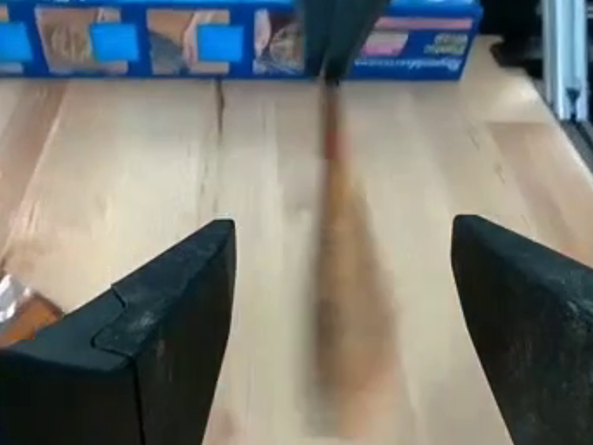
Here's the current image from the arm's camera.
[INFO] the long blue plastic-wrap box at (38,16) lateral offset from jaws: 15.8 centimeters left
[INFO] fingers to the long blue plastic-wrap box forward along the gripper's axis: 23.9 centimeters
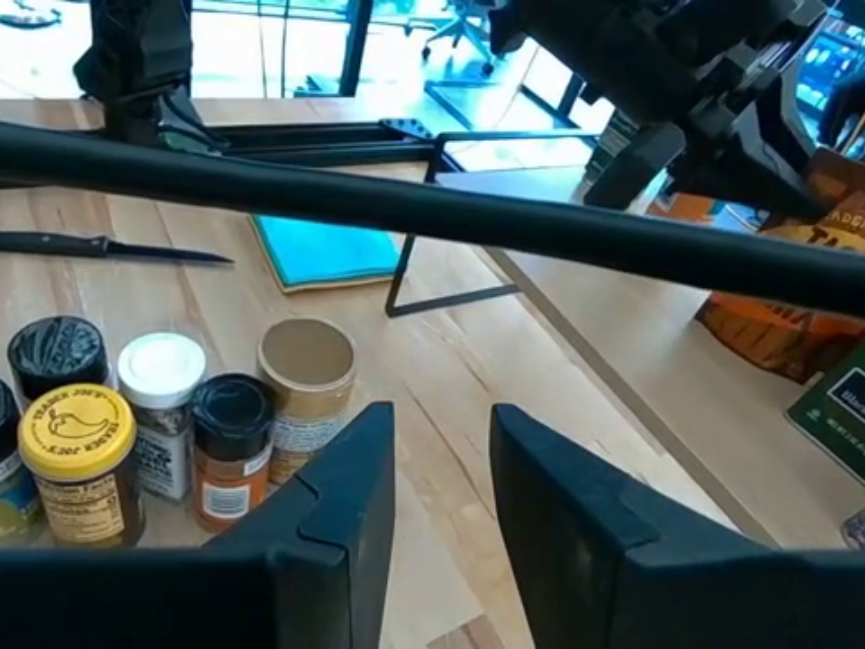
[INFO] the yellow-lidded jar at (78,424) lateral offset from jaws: 15.8 centimeters left
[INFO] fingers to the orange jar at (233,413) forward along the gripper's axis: 16.9 centimeters
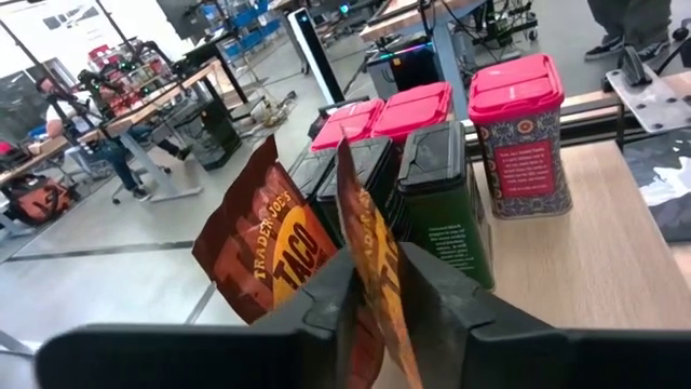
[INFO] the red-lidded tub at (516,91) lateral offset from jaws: 8.2 centimeters right
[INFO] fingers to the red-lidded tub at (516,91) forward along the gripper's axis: 10.3 centimeters
